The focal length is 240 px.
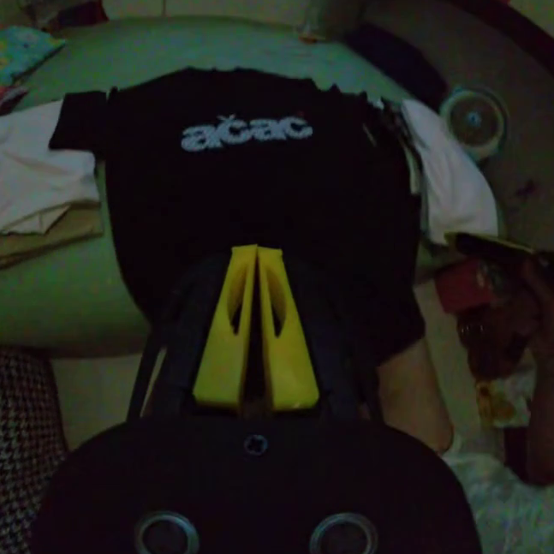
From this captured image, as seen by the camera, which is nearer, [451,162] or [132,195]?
[132,195]

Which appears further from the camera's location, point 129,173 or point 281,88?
point 281,88

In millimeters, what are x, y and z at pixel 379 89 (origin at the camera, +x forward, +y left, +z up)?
(1480, -859, 1486)

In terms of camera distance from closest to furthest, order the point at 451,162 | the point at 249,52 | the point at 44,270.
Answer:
the point at 44,270
the point at 451,162
the point at 249,52

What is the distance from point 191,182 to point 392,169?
0.841 metres

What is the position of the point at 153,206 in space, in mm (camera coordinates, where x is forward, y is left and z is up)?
(619, 355, 201)

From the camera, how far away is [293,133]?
0.870 m

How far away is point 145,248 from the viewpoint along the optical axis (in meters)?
0.582

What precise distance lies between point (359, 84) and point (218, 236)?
1713 millimetres

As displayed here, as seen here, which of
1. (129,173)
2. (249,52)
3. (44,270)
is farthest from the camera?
(249,52)

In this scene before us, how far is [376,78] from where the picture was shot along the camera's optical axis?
159.5cm

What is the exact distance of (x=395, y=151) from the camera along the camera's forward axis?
0.920m

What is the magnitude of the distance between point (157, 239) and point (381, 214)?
75.9 cm

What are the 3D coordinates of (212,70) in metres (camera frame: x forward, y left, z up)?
(0.898, 0.305, 1.025)

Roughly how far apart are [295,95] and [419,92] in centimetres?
170.9

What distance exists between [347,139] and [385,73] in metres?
1.851

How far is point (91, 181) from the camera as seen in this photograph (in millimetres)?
534

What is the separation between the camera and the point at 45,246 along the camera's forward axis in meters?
0.469

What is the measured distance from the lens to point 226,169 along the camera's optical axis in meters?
0.728

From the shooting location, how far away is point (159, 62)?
0.930 meters

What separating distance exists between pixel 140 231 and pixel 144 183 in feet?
0.547

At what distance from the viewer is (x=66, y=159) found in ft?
1.608

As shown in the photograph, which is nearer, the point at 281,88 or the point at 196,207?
the point at 196,207
